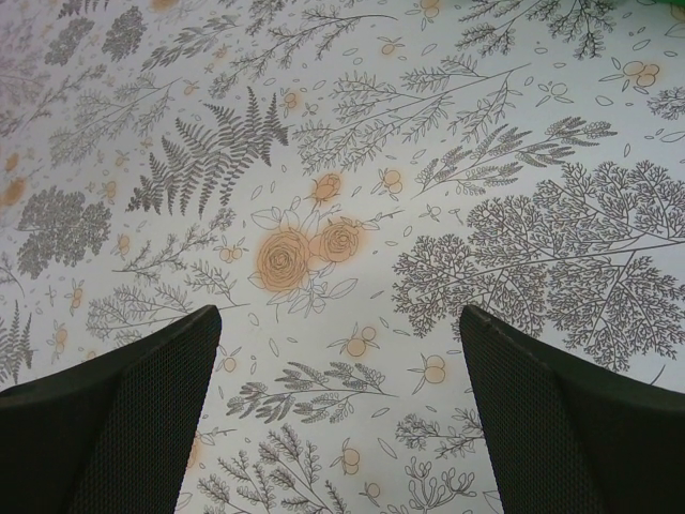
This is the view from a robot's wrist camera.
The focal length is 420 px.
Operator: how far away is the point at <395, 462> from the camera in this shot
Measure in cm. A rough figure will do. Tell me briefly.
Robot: Approximately 22 centimeters.
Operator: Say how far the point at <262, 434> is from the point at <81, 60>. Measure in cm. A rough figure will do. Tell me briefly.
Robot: Approximately 42 centimeters.
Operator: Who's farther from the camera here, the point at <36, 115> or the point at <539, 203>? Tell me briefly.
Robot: Probably the point at <36, 115>.
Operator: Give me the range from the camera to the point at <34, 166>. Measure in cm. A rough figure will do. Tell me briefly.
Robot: 42 centimeters, roughly.
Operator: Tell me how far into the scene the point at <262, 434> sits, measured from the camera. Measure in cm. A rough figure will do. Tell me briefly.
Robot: 26 centimeters, roughly.
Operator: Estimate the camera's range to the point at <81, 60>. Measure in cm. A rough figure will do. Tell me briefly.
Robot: Roughly 43 centimeters.
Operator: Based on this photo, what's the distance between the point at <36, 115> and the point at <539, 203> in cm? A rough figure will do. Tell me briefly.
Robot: About 50 centimeters.
